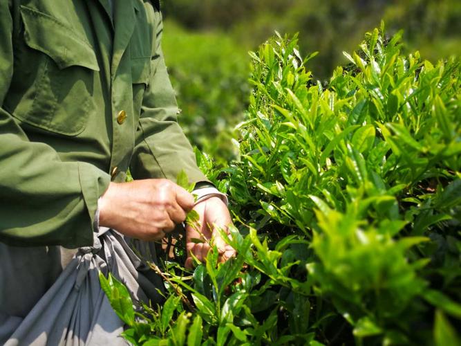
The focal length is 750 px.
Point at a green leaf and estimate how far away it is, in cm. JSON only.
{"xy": [118, 298], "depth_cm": 84.9}
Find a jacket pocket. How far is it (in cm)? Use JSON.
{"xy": [59, 75], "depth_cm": 100.6}
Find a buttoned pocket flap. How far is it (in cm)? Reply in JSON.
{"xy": [57, 40], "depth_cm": 99.7}
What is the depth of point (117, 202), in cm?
97.1
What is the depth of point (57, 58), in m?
0.994
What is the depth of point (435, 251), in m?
0.730
